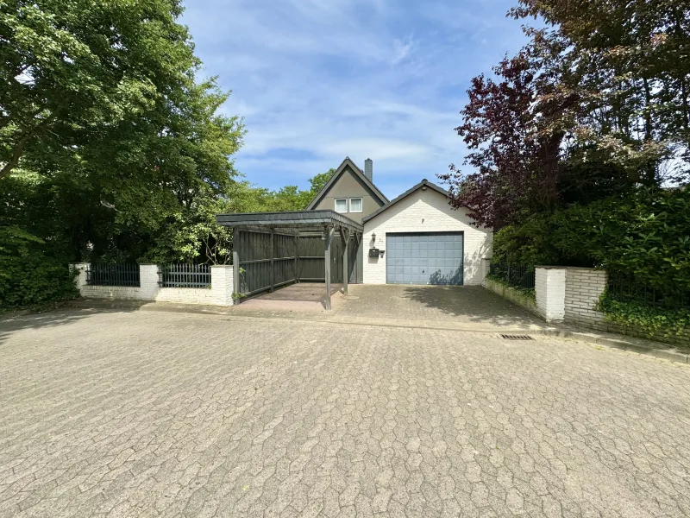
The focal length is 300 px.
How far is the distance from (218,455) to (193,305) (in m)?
7.30

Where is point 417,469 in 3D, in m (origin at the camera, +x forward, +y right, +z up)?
(2.36, 0.57, -1.64)

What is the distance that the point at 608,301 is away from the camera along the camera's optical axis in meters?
5.74

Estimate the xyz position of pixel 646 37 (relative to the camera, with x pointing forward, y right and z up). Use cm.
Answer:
(517, 515, 378)

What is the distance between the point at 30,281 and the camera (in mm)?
8794

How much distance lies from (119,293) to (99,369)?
6.72 metres

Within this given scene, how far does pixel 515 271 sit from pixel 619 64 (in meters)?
5.55

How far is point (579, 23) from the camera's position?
18.1 ft

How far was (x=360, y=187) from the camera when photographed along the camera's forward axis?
1767 centimetres

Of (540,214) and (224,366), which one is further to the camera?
(540,214)

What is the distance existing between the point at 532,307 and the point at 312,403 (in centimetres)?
650

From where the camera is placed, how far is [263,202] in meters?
28.6

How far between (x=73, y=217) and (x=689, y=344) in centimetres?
1604

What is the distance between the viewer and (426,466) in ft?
7.84

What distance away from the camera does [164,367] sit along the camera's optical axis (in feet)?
14.5

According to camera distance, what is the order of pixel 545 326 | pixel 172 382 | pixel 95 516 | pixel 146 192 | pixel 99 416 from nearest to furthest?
pixel 95 516, pixel 99 416, pixel 172 382, pixel 545 326, pixel 146 192

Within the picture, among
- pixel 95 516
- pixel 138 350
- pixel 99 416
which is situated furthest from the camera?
pixel 138 350

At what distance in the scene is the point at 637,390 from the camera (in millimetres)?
3652

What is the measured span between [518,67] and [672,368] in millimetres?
6116

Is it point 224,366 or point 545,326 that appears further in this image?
point 545,326

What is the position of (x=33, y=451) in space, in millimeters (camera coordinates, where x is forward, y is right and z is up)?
(2570, -2649, -1637)

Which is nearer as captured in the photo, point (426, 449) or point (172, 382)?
point (426, 449)

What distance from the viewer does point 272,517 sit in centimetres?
192
